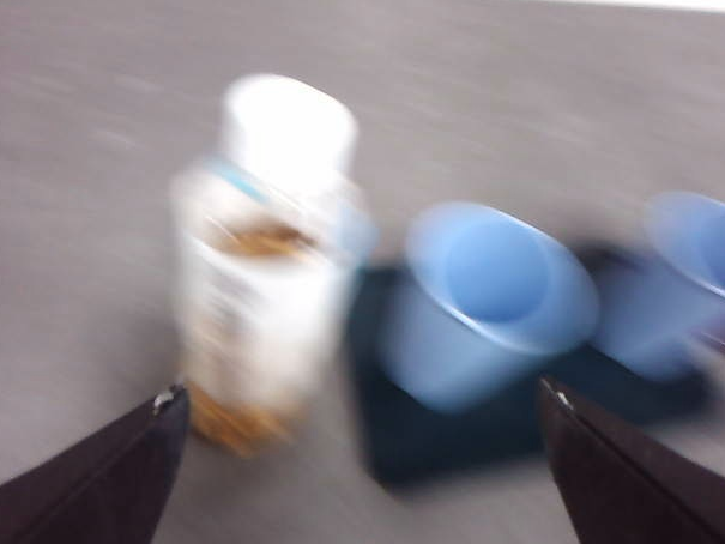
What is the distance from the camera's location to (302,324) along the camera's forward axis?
0.203 m

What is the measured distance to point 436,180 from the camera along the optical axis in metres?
0.485

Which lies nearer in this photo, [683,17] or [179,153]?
[179,153]

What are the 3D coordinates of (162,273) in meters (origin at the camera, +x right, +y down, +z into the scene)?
(-0.136, 0.001, 0.371)

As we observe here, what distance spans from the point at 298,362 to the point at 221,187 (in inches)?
3.33

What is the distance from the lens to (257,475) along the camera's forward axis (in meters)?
0.306

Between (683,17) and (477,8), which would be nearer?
(477,8)

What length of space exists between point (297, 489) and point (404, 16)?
549 mm

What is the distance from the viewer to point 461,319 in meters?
0.258

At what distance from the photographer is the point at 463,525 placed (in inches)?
12.28

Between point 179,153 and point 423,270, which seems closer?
point 423,270

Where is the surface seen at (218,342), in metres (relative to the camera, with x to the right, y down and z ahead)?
(-0.057, 0.028, 0.217)

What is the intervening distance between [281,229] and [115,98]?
1.198 ft

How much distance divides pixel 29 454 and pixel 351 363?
0.605 ft

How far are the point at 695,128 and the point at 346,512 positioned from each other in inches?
22.96

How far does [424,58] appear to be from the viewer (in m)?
0.597

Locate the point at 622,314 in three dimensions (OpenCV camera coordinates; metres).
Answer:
(0.177, 0.029, 0.373)

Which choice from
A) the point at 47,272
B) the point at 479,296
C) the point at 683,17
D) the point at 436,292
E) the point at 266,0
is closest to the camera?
the point at 436,292

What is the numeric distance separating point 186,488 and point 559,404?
0.247 m

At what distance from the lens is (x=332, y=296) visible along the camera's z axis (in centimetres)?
20.4

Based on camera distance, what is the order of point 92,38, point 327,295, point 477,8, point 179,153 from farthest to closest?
point 477,8
point 92,38
point 179,153
point 327,295

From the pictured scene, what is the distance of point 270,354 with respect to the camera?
21.5cm

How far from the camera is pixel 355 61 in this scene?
56.7 centimetres
